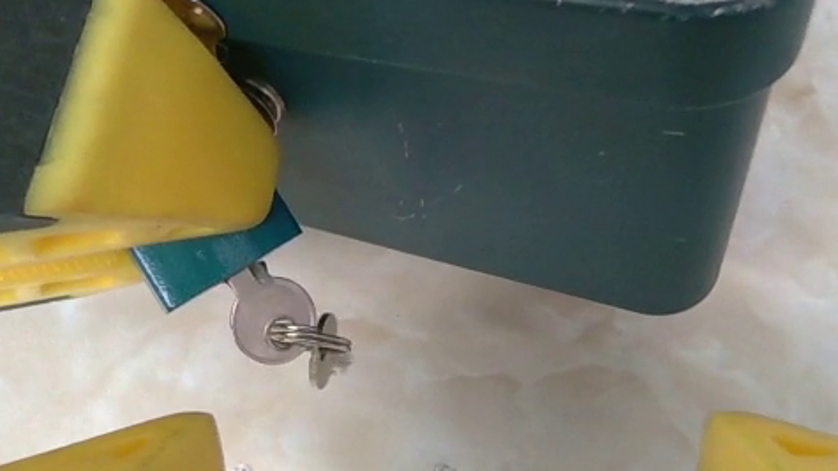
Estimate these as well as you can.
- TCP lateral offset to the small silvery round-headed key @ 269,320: left: 0.031 metres
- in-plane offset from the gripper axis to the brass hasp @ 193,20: left: 0.039 metres, up: 0.050 metres
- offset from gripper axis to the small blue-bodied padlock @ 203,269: left: 0.039 metres, up: 0.016 metres
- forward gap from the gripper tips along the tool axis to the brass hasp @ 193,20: 0.034 metres
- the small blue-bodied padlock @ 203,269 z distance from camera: 0.104 metres
